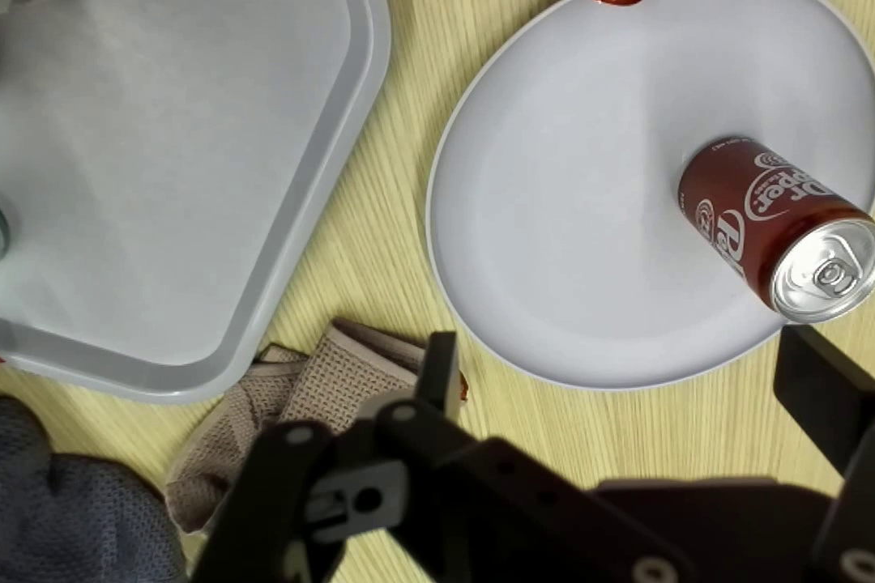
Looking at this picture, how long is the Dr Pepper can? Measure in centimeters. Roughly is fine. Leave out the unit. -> 11
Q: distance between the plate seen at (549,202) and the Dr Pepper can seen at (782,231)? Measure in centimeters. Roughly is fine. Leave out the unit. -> 13
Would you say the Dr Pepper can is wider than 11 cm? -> Nope.
